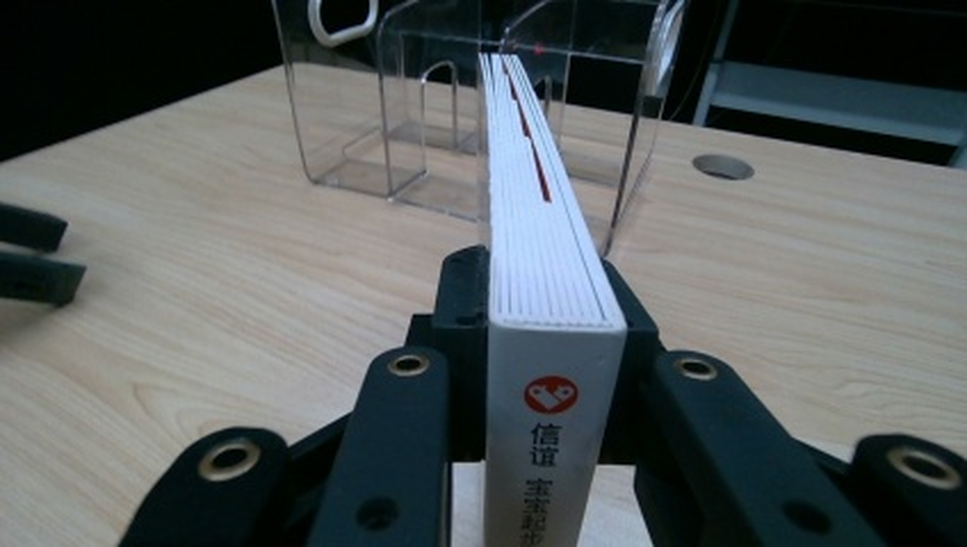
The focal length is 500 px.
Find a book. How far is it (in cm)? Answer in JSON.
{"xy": [537, 206], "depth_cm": 10.2}
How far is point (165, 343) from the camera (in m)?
0.255
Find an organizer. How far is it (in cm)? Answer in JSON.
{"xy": [457, 112], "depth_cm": 41.4}
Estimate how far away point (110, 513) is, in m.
0.184
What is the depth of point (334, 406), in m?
0.224
